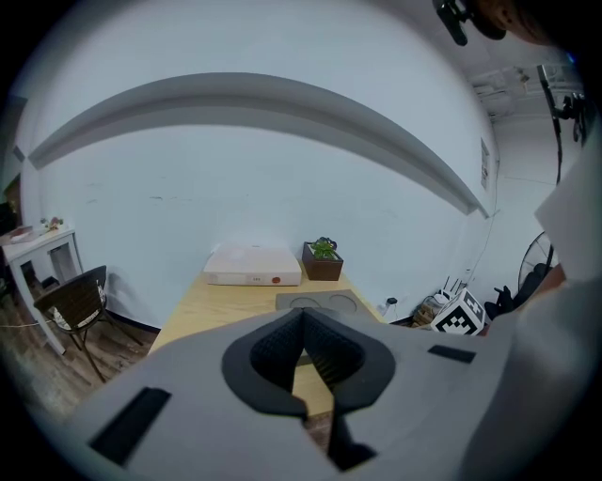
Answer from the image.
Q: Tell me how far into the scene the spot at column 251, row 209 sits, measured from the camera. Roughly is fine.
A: 61 centimeters
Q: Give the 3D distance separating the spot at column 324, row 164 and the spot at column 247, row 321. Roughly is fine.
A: 68 centimeters
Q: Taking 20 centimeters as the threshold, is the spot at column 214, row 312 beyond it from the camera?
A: Yep
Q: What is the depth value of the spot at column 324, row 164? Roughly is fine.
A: 61 centimeters
